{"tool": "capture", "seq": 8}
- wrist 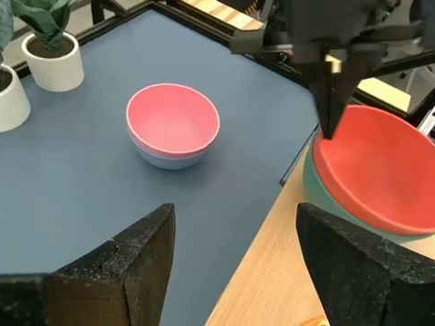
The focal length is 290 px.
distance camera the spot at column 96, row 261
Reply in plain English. The picture puts the spot at column 96, row 261 at a depth of 6.2 cm.
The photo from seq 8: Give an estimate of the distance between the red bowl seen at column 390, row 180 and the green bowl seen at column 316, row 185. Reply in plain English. The red bowl seen at column 390, row 180 and the green bowl seen at column 316, row 185 are 10.2 cm apart.
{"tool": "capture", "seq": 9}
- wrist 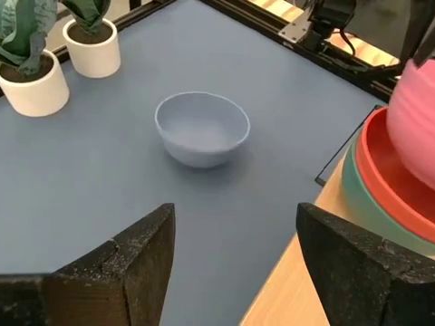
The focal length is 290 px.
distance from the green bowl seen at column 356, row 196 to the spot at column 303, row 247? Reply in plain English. The straight-line distance between the green bowl seen at column 356, row 196 and the spot at column 303, row 247 is 22.3 cm.
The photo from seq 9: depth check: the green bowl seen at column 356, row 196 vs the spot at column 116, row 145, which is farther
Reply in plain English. Depth comparison of the green bowl seen at column 356, row 196 and the spot at column 116, row 145: the farther is the spot at column 116, row 145.
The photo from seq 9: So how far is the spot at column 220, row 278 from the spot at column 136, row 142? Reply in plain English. The 3D distance between the spot at column 220, row 278 and the spot at column 136, row 142 comes to 26.8 cm.
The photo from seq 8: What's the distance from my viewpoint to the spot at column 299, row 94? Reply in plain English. The estimated depth of the spot at column 299, row 94 from the camera is 72.3 cm.
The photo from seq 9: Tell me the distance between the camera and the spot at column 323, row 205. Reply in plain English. The camera is separated from the spot at column 323, row 205 by 33.6 cm.
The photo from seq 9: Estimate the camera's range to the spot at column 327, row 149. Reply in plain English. Measured from the camera, the spot at column 327, row 149 is 57.7 cm away.
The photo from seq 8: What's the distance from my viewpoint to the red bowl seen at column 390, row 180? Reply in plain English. The red bowl seen at column 390, row 180 appears at a camera distance of 33.9 cm.
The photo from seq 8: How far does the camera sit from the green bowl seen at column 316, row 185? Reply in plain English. The camera sees the green bowl seen at column 316, row 185 at a depth of 30.3 cm.
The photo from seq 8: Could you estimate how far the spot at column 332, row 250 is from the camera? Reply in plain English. The spot at column 332, row 250 is at a depth of 8.2 cm.
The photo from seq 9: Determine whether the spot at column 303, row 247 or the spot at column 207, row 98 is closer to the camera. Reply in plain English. Measured from the camera, the closer of the spot at column 303, row 247 and the spot at column 207, row 98 is the spot at column 303, row 247.
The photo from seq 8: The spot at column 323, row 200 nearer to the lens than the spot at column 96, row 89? yes
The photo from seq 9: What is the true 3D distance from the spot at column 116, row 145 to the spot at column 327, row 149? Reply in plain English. Measured point to point, the spot at column 116, row 145 and the spot at column 327, row 149 are 39.6 cm apart.
